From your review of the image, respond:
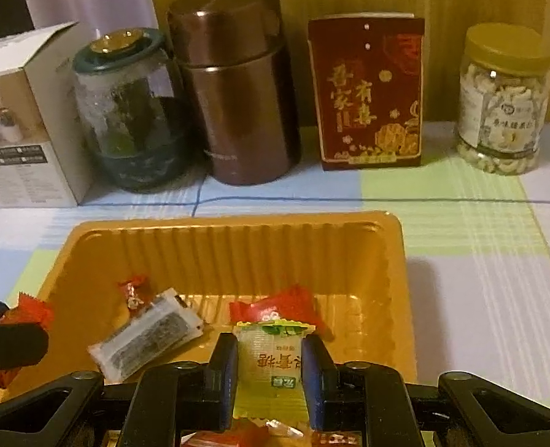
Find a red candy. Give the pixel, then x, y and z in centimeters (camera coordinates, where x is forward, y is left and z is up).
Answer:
[271,308], at (32.8, 0.3, -6.1)

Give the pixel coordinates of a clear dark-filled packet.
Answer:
(148, 345)

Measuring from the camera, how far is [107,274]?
37.8 centimetres

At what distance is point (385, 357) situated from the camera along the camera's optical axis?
271mm

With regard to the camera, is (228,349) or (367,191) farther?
(367,191)

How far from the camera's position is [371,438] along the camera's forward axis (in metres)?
0.066

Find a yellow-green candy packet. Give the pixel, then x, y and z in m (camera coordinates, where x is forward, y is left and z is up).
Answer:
(271, 363), at (0.126, 0.001, -0.040)

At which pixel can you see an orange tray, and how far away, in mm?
[234,240], 351 mm

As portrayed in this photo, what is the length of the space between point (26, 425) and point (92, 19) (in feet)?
4.846

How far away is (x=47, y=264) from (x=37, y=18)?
4.135ft

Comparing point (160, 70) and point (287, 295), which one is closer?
point (287, 295)

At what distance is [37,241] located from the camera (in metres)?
0.459

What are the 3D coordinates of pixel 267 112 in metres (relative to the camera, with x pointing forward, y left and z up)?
(0.441, 0.007, 0.108)

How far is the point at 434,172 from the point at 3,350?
1.404 ft

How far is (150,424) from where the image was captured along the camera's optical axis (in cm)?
6.9

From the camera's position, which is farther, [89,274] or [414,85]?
[414,85]

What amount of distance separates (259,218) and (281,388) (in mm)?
229

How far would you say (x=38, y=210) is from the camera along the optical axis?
19.64 inches

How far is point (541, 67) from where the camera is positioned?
1.202 ft

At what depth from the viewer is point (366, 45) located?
0.384 meters

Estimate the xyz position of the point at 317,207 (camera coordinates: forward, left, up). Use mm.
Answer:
(446, -41, 15)
